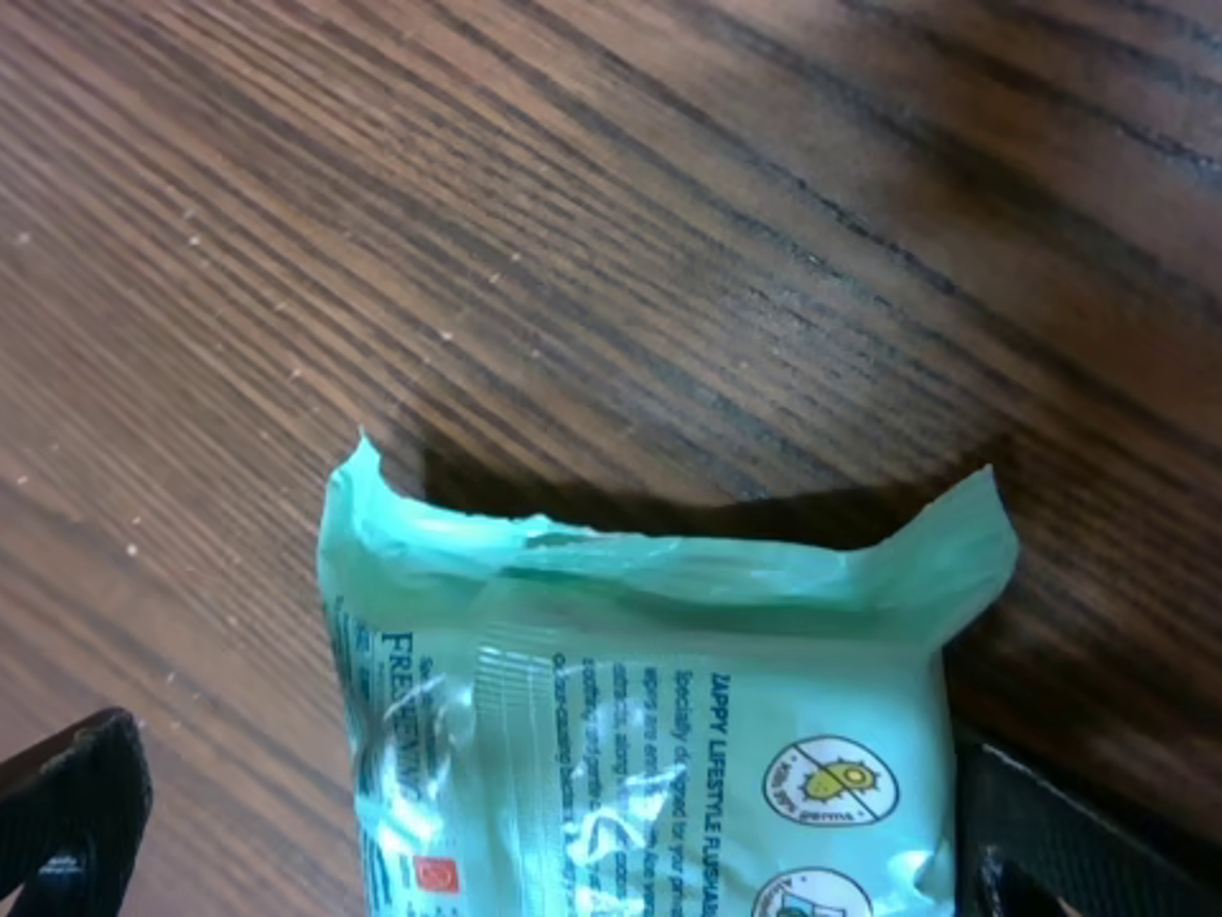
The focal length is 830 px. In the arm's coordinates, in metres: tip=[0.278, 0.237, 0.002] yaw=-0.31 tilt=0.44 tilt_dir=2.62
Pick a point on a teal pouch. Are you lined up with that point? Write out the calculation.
Teal pouch: pixel (653, 742)
Going straight down, the gripper lands at: (538, 757)
Error right in the picture ≈ 0.013 m
Error up in the picture ≈ 0.007 m
Picture right, in the arm's axes = (cos(yaw), sin(yaw)) = (cos(-0.31), sin(-0.31)) = (0.952, -0.305)
Picture up, in the arm's axes = (-sin(yaw), cos(yaw)) = (0.305, 0.952)
Move = error right * picture right + error up * picture up = 0.013 * (0.952, -0.305) + 0.007 * (0.305, 0.952) = (0.015, 0.003) m
New position = tip + move = (0.278, 0.237) + (0.015, 0.003) = (0.293, 0.240) m
Length of the move = sqrt(0.015^2 + 0.003^2) = 0.015 m
Lined up (within 0.02 m)? 0.015 < 0.02, so yes
